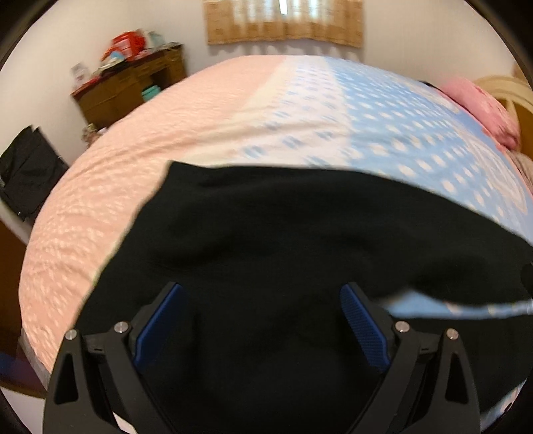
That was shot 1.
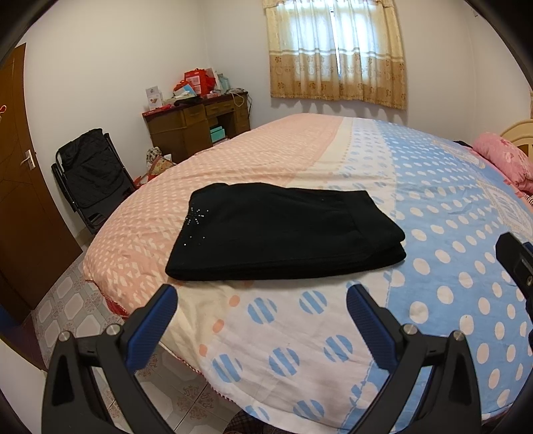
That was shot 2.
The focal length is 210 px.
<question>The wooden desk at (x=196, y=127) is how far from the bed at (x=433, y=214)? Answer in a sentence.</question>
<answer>The estimated distance from the wooden desk at (x=196, y=127) to the bed at (x=433, y=214) is 184 centimeters.</answer>
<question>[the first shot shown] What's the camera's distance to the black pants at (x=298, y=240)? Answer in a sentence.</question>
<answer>The range from the camera to the black pants at (x=298, y=240) is 16 centimeters.</answer>
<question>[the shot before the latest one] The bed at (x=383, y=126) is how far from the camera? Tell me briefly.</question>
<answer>The camera depth at the bed at (x=383, y=126) is 30 centimeters.</answer>
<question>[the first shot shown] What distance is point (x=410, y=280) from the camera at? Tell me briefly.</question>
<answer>Point (x=410, y=280) lies at roughly 13 centimeters from the camera.</answer>
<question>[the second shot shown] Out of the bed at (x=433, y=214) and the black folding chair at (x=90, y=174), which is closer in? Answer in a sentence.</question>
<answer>Looking at the bed at (x=433, y=214) and the black folding chair at (x=90, y=174), the camera sits closer to the bed.</answer>
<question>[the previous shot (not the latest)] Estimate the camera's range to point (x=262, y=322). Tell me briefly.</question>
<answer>The z-distance from the camera to point (x=262, y=322) is 12 centimeters.</answer>
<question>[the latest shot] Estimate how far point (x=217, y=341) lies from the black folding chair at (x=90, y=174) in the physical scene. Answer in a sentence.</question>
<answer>The direct distance between the black folding chair at (x=90, y=174) and point (x=217, y=341) works out to 165 centimeters.</answer>
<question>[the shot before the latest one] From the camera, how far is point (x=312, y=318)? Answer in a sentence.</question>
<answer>Relative to the camera, point (x=312, y=318) sits at a depth of 13 centimeters.</answer>
